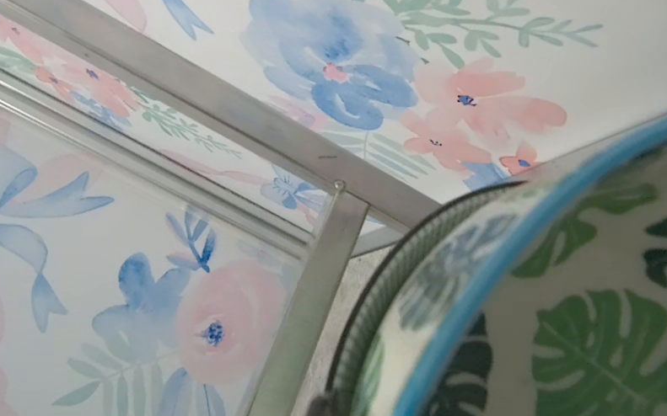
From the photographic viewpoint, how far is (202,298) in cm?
75.7

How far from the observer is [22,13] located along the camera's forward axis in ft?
0.506

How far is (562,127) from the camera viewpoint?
35.2cm

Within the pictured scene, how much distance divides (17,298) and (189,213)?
205 mm

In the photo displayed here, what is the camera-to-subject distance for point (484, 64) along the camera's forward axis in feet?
1.090

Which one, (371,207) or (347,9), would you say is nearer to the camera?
(371,207)

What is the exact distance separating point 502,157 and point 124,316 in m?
0.508

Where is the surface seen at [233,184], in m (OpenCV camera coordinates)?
(-0.128, -0.033, 0.734)

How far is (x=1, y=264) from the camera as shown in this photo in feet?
2.242

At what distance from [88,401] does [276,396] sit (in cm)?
60.9

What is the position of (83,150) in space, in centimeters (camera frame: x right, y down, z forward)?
(-31.4, -7.3, 72.9)

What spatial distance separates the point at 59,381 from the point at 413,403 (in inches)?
28.01

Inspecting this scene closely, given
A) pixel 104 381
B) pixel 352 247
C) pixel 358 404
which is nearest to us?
pixel 358 404

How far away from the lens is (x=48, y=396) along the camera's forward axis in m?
0.681

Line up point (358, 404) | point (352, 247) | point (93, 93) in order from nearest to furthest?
point (358, 404) < point (352, 247) < point (93, 93)

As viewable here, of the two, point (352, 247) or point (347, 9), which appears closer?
point (352, 247)

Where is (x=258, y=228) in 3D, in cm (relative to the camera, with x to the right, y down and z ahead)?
(-9.8, 2.1, 76.2)

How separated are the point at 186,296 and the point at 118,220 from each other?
4.88 inches

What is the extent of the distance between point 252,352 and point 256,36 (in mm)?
458

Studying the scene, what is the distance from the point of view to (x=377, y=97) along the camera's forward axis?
415 millimetres

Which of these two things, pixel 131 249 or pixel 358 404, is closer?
pixel 358 404

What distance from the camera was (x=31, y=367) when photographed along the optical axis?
0.679m

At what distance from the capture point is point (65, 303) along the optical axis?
70.1 centimetres
